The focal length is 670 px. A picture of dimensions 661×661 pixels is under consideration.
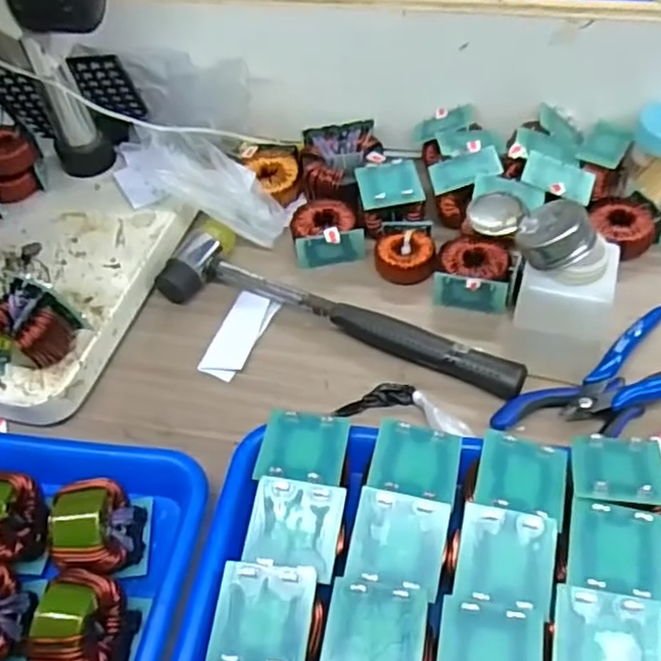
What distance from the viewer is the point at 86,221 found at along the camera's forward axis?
20.76 inches

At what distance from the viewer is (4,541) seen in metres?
0.354

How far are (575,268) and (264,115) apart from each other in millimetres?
323

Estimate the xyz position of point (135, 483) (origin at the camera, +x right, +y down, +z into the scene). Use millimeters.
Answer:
(-113, 90, 393)

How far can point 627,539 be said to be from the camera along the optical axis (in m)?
0.312

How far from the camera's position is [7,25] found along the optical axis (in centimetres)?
42.6

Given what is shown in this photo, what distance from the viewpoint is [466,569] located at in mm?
310

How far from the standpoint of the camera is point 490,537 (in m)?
0.314

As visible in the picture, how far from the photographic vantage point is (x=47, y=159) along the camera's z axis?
0.565 metres

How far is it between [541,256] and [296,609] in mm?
224

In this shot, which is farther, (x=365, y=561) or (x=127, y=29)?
(x=127, y=29)

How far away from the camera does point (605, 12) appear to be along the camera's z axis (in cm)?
46.5

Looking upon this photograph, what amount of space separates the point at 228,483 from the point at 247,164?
287mm

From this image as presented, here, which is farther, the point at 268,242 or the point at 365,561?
the point at 268,242

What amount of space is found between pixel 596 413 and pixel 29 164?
450 mm

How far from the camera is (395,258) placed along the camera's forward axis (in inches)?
18.95

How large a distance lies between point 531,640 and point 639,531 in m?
0.076

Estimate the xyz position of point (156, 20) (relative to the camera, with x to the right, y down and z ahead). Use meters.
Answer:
(-0.137, -0.245, 0.544)

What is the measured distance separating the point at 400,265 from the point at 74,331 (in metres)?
0.226

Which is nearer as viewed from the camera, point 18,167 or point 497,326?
point 497,326

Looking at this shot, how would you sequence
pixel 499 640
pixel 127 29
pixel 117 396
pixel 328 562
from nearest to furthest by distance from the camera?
1. pixel 499 640
2. pixel 328 562
3. pixel 117 396
4. pixel 127 29

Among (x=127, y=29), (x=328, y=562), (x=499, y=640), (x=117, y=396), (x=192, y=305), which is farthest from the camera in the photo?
(x=127, y=29)

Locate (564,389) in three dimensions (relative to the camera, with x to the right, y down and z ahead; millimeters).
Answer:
(145, 37, 408)
